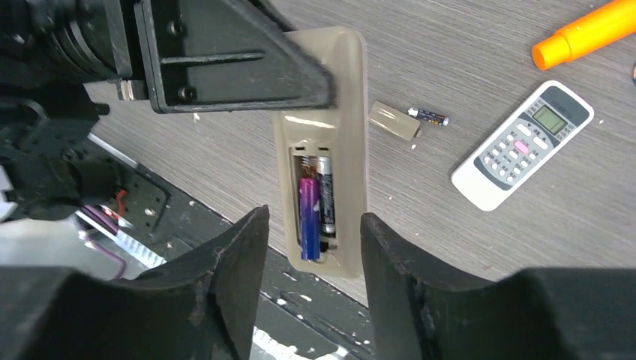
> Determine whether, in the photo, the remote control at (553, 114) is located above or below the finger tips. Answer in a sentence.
In the photo, the remote control at (553, 114) is above the finger tips.
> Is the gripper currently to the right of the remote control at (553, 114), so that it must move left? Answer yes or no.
No
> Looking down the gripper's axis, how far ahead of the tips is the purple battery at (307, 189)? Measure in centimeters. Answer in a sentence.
The axial distance from the jaws to the purple battery at (307, 189) is 2.1 cm.
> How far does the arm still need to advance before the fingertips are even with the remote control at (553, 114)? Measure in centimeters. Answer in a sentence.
Along where the gripper points, the separation between its tips and the remote control at (553, 114) is 15.9 cm.
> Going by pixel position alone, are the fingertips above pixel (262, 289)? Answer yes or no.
Yes.
